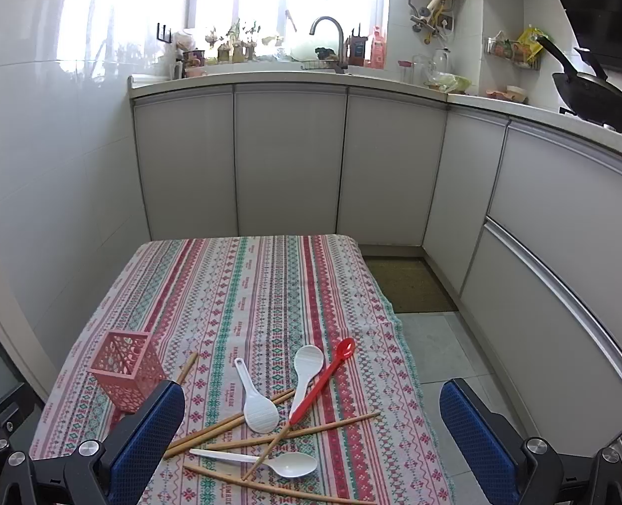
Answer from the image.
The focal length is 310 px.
For the spot at (x=345, y=397) and the spot at (x=166, y=271), whose distance to the camera is larger?

the spot at (x=166, y=271)

Tell me whether the spot at (x=336, y=165) is closer to the camera than the spot at (x=183, y=273).

nope

Estimate the distance that separates the spot at (x=202, y=150) and the spot at (x=336, y=165).

52.0 cm

What distance separates the spot at (x=202, y=150) from the camera?

108.1 cm

distance from camera to the spot at (x=316, y=171)?

116.5 cm

What's the range from the camera to the spot at (x=428, y=164)?

117.4 cm

